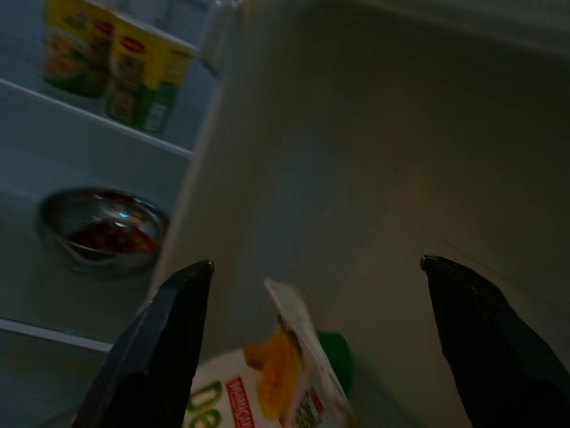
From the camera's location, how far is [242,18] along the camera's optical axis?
147mm

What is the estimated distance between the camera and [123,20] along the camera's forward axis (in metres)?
0.348

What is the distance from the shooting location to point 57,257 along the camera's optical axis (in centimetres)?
42.7

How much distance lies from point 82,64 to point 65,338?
299 millimetres

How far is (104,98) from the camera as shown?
42.7 cm

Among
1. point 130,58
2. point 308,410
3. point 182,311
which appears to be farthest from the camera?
point 130,58

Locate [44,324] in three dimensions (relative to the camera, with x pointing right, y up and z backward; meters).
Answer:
(-0.263, -0.123, -0.385)

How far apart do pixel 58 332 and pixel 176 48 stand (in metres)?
0.325

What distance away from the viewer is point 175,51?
1.203ft

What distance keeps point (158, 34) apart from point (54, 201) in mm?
260

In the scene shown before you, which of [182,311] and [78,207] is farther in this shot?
[78,207]

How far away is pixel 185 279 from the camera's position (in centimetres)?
9.1

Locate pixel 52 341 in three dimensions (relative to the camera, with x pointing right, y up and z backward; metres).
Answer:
(-0.242, -0.136, -0.366)

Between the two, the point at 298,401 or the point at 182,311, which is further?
the point at 298,401

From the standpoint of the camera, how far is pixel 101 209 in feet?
1.650

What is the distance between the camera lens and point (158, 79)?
37.2 cm

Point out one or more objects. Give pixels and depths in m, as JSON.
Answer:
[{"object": "juice carton", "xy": [267, 392], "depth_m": 0.147}]

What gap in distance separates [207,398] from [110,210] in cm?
41.9
